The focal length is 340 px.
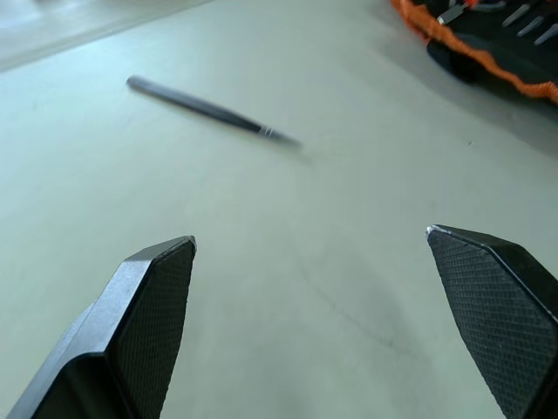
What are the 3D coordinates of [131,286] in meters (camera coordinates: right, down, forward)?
(-0.029, 0.015, 0.067)

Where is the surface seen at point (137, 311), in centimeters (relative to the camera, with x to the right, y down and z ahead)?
(-2.6, 1.9, 6.4)

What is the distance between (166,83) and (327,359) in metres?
0.18

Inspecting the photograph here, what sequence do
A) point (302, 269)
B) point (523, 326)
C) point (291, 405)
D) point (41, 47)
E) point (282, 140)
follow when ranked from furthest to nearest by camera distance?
1. point (41, 47)
2. point (282, 140)
3. point (302, 269)
4. point (291, 405)
5. point (523, 326)

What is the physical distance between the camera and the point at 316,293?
13.6 cm

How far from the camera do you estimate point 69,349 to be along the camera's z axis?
57mm

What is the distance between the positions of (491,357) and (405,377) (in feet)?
0.17

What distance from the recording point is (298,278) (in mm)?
139

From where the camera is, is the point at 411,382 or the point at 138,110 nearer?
the point at 411,382

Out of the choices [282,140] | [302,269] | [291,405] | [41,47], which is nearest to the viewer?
[291,405]

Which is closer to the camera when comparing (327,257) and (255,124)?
(327,257)

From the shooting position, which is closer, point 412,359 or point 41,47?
point 412,359

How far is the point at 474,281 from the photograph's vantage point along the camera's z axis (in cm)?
8.0

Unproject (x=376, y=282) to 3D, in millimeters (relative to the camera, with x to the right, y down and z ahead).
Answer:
(39, 30, 137)

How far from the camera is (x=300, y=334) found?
125 mm

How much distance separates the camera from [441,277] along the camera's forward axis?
97mm

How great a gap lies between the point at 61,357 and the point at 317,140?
155mm

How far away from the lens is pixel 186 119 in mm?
195

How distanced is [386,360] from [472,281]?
2.14 inches

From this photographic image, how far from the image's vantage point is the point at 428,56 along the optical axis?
0.23 metres

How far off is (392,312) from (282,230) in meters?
0.06

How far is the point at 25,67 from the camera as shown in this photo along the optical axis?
0.734 feet

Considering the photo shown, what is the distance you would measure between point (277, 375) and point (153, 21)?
0.26 metres
